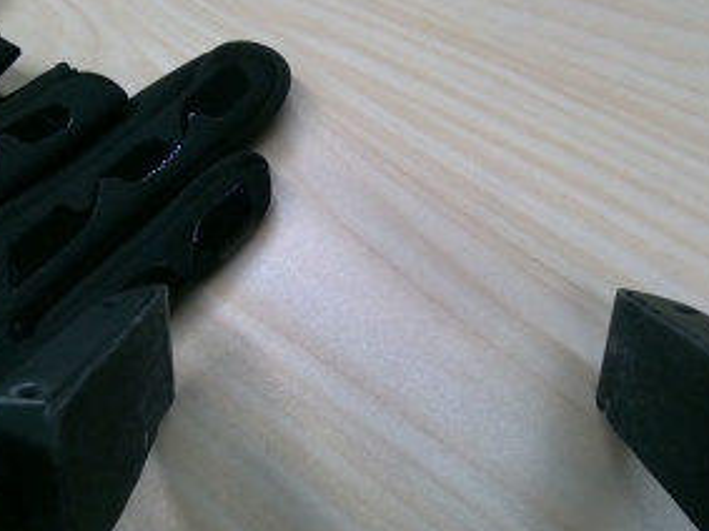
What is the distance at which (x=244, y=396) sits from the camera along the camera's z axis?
0.102 meters

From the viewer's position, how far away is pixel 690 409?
70 mm

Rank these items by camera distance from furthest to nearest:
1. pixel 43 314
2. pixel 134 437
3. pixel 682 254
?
pixel 682 254
pixel 43 314
pixel 134 437

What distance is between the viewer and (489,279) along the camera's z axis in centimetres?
11.7

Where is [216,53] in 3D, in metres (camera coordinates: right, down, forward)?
(-0.033, -0.051, 0.129)

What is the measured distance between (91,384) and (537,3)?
0.161 m

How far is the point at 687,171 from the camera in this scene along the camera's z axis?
0.434ft

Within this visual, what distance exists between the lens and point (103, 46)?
0.150 m

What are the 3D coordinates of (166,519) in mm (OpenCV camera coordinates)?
(-32, 44, 91)

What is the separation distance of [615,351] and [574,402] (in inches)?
0.83

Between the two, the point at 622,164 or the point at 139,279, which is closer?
the point at 139,279

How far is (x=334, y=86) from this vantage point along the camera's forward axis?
145 millimetres

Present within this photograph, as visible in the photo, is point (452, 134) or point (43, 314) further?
point (452, 134)

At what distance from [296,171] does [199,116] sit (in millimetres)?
26

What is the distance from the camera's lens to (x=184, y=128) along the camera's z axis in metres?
0.117

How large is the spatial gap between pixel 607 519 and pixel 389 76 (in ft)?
0.374

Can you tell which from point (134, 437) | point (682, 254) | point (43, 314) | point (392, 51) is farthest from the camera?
point (392, 51)

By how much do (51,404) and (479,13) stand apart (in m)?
0.154

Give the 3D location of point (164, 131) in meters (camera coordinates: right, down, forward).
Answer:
(-0.041, -0.029, 0.116)

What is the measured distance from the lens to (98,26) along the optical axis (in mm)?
154

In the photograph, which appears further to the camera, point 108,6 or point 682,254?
point 108,6

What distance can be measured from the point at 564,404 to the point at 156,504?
0.076 metres

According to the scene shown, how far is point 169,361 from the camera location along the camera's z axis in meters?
0.088
